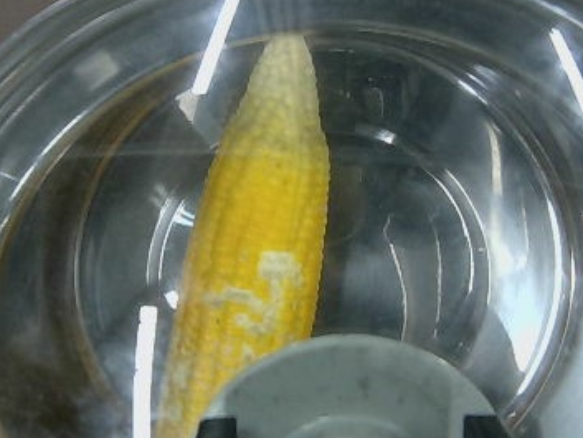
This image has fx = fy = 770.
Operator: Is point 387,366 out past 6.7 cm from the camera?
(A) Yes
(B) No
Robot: A
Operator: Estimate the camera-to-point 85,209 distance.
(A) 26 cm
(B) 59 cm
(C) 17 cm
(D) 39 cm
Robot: A
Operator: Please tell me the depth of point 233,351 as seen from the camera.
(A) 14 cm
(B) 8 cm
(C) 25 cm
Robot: C
